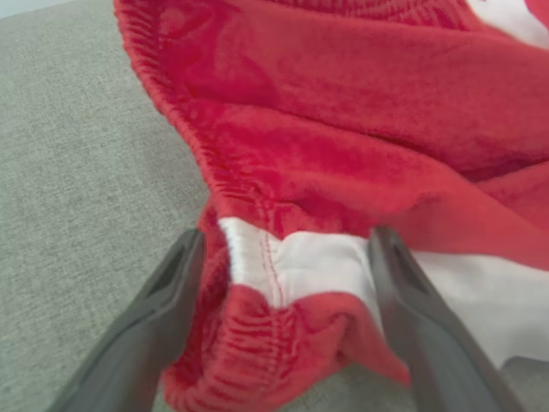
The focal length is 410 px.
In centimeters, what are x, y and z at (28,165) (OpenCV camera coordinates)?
(-9.8, -1.6, 16.0)

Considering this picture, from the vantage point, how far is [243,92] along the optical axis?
0.413 feet

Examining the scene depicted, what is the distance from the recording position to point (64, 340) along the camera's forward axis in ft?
0.376

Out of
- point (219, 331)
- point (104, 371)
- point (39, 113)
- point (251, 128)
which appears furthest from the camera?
point (39, 113)

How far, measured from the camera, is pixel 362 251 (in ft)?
0.344

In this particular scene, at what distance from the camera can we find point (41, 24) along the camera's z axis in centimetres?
26.1

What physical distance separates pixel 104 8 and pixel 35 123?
134 millimetres

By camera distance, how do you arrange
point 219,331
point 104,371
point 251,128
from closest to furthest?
point 104,371 < point 219,331 < point 251,128

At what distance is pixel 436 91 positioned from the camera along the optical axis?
0.112m

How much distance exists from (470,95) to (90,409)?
0.117 m

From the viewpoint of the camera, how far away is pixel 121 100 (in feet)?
0.618

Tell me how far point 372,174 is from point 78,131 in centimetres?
12.7

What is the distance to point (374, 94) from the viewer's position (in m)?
0.115

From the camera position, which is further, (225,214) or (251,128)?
(251,128)

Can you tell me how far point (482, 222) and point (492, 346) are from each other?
0.033 metres

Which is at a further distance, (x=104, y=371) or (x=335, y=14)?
(x=335, y=14)

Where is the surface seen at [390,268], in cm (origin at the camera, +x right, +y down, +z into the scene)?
(2.7, 1.4, 9.0)

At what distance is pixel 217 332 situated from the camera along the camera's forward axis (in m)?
0.094

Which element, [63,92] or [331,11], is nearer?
[331,11]

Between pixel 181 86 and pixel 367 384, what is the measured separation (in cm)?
10.6

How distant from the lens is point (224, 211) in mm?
103

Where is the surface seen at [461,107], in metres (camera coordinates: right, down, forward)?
(0.053, -0.028, 0.114)

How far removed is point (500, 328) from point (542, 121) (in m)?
0.064
